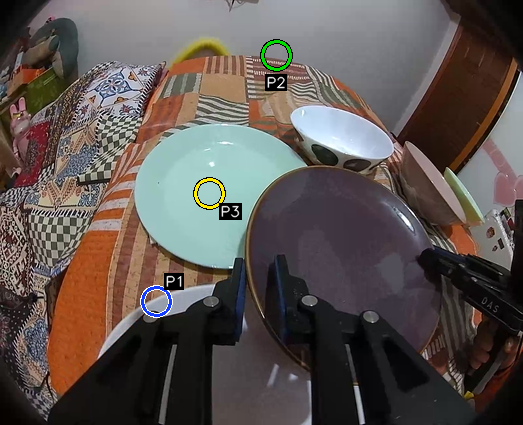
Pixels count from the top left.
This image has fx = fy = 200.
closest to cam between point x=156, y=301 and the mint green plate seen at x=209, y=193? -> Point x=156, y=301.
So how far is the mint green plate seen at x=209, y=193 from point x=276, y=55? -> About 53.8 in.
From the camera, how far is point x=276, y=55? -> About 41.8 in.
